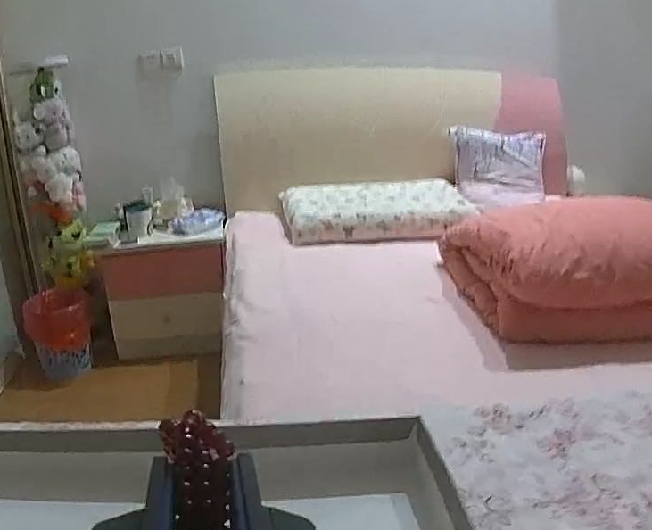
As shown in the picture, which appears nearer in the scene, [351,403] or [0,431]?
[0,431]

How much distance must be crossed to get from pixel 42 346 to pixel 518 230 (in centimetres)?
160.8

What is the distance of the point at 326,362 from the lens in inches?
42.08

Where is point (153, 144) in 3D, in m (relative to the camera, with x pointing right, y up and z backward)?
(-0.665, 0.491, -2.079)

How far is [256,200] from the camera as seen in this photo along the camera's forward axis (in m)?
2.124

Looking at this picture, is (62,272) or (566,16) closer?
(62,272)

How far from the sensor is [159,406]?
66.38 inches

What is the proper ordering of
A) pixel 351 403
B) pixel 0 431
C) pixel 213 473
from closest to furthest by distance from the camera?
pixel 213 473 → pixel 0 431 → pixel 351 403

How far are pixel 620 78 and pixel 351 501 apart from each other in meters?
2.695

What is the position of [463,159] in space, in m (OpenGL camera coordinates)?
(0.555, 0.422, -2.114)

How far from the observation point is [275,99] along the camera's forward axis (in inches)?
80.73

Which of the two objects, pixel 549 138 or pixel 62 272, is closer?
pixel 62 272

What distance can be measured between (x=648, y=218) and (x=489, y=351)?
54.7cm

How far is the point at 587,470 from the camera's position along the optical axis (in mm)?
294

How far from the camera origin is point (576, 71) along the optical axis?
225.1 cm

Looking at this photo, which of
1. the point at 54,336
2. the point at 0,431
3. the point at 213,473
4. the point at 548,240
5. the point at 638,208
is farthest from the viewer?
the point at 54,336

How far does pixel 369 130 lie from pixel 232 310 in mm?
1097

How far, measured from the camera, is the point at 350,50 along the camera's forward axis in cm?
209.9

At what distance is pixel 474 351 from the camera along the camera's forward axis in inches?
43.61

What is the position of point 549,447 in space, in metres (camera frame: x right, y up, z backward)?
(0.149, -0.109, -0.319)

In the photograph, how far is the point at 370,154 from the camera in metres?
2.142

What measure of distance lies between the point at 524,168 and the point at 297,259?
42.90 inches

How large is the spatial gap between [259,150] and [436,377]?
133.4 centimetres
